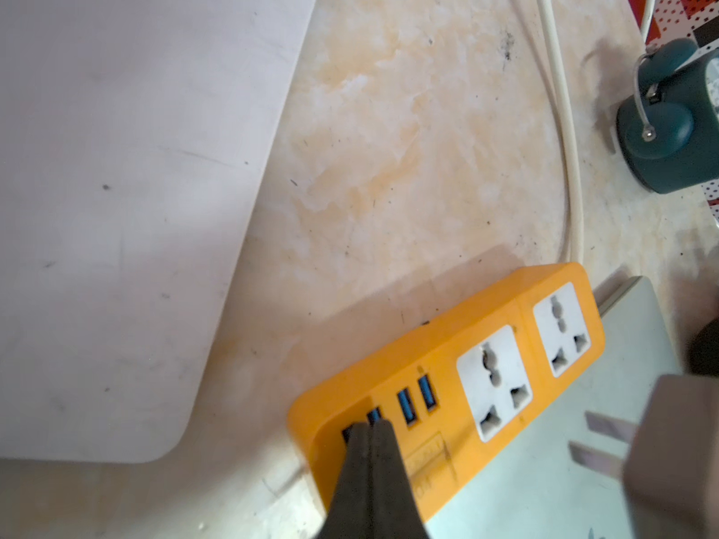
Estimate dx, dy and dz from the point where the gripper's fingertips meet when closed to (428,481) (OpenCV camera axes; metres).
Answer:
(0.021, 0.021, 0.011)

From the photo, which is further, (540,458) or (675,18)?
(675,18)

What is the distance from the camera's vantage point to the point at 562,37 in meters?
0.223

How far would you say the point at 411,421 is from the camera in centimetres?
10.7

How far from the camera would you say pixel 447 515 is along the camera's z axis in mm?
128

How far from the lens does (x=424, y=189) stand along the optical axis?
0.156 metres

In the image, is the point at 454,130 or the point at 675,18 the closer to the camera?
the point at 454,130

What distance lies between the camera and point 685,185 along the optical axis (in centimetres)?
23.2

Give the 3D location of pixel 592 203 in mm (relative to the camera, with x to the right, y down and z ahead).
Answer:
(173, -46, 218)

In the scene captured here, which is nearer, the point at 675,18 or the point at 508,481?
the point at 508,481

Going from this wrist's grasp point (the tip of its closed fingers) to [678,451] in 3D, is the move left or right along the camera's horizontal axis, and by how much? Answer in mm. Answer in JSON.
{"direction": "right", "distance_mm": 63}

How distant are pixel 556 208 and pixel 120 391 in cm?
24.0

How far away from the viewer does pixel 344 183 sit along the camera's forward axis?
0.452ft

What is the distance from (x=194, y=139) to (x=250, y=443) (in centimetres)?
10.2

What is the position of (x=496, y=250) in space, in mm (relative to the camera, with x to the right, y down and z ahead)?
(80, -11, 173)

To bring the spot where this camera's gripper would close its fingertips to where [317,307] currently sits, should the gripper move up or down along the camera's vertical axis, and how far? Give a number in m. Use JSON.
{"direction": "up", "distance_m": 0.035}

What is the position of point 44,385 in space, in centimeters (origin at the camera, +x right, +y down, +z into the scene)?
(-8.3, 2.9, 8.3)

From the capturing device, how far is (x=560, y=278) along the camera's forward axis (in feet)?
0.480

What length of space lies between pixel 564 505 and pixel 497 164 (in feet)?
0.584

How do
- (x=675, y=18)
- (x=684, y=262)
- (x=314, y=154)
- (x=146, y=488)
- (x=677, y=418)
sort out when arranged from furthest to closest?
(x=675, y=18), (x=684, y=262), (x=314, y=154), (x=146, y=488), (x=677, y=418)

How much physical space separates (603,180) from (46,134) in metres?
0.311

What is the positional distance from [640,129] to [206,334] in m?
0.306

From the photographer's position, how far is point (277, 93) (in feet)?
0.374

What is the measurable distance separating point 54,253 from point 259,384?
71mm

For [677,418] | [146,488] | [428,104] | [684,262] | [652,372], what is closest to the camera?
[677,418]

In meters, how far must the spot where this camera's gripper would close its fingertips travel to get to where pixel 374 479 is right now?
0.024

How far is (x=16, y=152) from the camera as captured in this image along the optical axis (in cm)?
8.4
